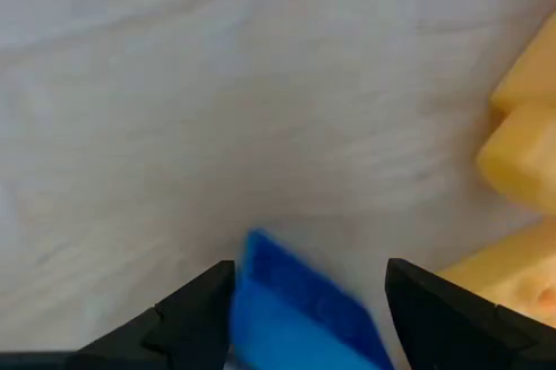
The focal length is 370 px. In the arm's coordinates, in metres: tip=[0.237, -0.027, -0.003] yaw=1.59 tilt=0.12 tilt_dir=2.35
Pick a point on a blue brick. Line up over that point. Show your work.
Blue brick: pixel (304, 323)
Spot straight below the gripper: (307, 271)
Gap right in the picture ≈ -0.003 m
Gap up in the picture ≈ -0.006 m
Picture right, in the arm's axes = (cos(yaw), sin(yaw)) = (cos(1.59), sin(1.59)) = (-0.019, 1.000)
Picture up, in the arm's axes = (-sin(yaw), cos(yaw)) = (-1.000, -0.019)
Move = gap right * picture right + gap up * picture up = -0.003 * (-0.019, 1.000) + (-0.006) * (-1.000, -0.019) = (0.006, -0.003) m
New position = tip + move = (0.237, -0.027) + (0.006, -0.003) = (0.243, -0.030) m
Distance to move = sqrt(0.006^2 + (-0.003)^2) = 0.007 m
Lined up before moving (within 0.02 m)? 0.007 < 0.02, so yes
